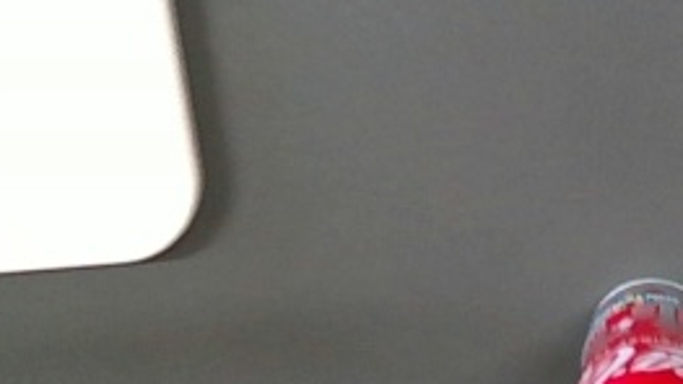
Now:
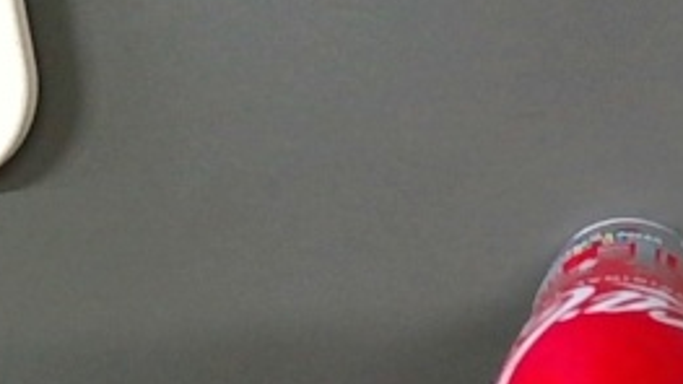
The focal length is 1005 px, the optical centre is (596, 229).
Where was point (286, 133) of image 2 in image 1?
[389, 214]
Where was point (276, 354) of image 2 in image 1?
[381, 381]
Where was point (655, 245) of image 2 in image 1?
[674, 305]
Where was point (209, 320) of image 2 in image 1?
[329, 355]
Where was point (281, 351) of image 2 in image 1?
[385, 379]
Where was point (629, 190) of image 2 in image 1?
[653, 256]
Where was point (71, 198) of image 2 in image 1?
[223, 263]
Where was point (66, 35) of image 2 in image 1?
[221, 140]
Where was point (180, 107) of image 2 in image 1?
[308, 195]
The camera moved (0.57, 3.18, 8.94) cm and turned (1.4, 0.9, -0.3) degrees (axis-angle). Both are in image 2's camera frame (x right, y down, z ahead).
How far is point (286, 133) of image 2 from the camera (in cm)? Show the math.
Same point in image 1: (389, 214)
Lens distortion: small
Corrected for the turn = (389, 214) rotated by (-1.4, -0.9, 0.3) degrees = (373, 237)
Shift in y = 237 − 133 = 104 px
Pixels from centre = 237 − 229 = 8 px
Depth = (focal length × move down − pixels from centre × move ahead) / shift = (1005 × 3.18 − 8 × 8.94) / 104 = (3195.9 − 71.52) / 104 = 3124.38 / 104 = 30.0 cm
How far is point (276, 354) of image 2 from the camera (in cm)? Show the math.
Same point in image 1: (381, 381)
Lens distortion: small
Corrected for the turn = (381, 381) rotated by (-1.4, -0.9, 0.3) degrees = (363, 406)
Shift in x = 363 − 276 = 87 px
Pixels from centre = 363 − 596 = -233 px
Depth = (focal length × move right − pixels from centre × move ahead) / shift = (1005 × 0.57 − (-233) × 8.94) / 87 = (572.85 − (-2083.02)) / 87 = 2655.87 / 87 = 30.5 cm
